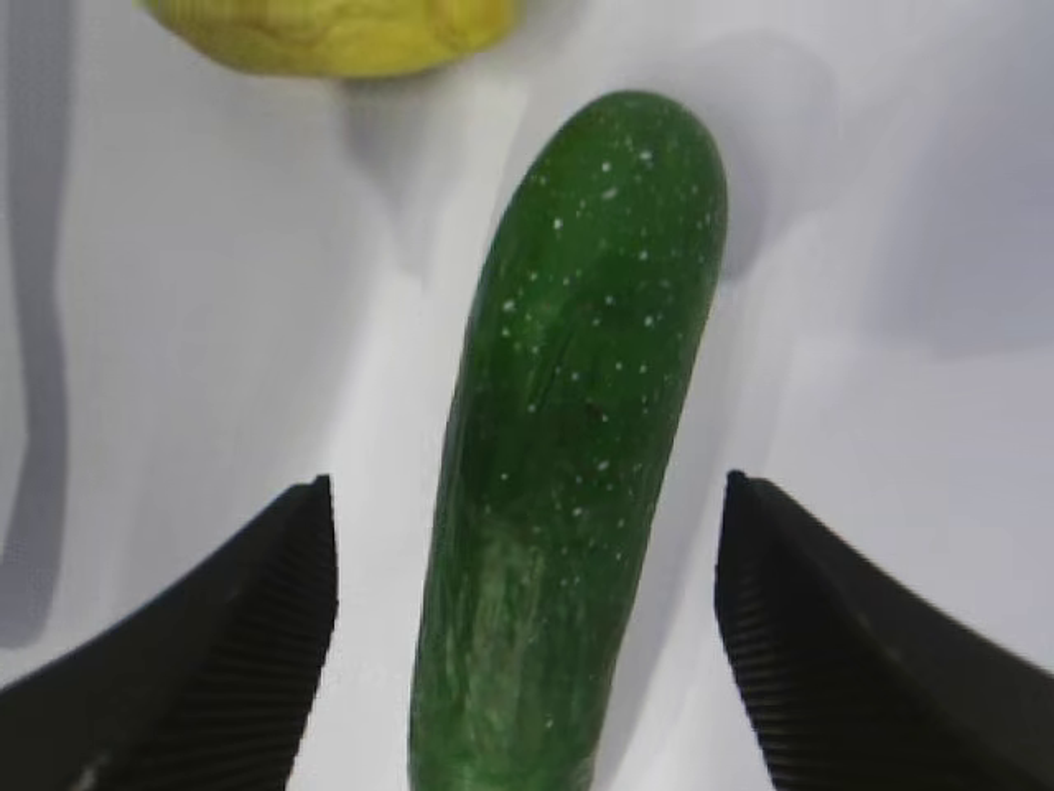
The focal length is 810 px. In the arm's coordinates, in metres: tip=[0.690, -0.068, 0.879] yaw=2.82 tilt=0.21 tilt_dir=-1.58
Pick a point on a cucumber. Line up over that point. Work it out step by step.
Cucumber: at (577, 447)
Going straight down, the gripper lands at: (529, 476)
Offset right in the image: about 0.009 m
Offset up in the image: about 0.005 m
Image right, in the arm's axes = (cos(yaw), sin(yaw)) = (cos(2.82), sin(2.82)) = (-0.949, 0.316)
Image up, in the arm's axes = (-sin(yaw), cos(yaw)) = (-0.316, -0.949)
Move = offset right * image right + offset up * image up = 0.009 * (-0.949, 0.316) + 0.005 * (-0.316, -0.949) = (-0.010, -0.002) m
Target = tip + move = (0.690, -0.068) + (-0.010, -0.002) = (0.680, -0.070) m
Distance to move = sqrt((-0.010)^2 + (-0.002)^2) = 0.010 m
Lined up before the move (within 0.02 m)? 0.010 < 0.02, so yes
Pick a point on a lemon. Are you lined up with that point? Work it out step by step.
Lemon: at (331, 33)
Going straight down, the gripper lands at: (529, 476)
Offset right in the image: about -0.032 m
Offset up in the image: about 0.075 m
Image right, in the arm's axes = (cos(yaw), sin(yaw)) = (cos(2.82), sin(2.82)) = (-0.949, 0.316)
Image up, in the arm's axes = (-sin(yaw), cos(yaw)) = (-0.316, -0.949)
Move = offset right * image right + offset up * image up = -0.032 * (-0.949, 0.316) + 0.075 * (-0.316, -0.949) = (0.007, -0.081) m
Target = tip + move = (0.690, -0.068) + (0.007, -0.081) = (0.697, -0.149) m
Distance to move = sqrt(0.007^2 + (-0.081)^2) = 0.081 m
Lined up (within 0.02 m)? 0.081 >= 0.02, so no
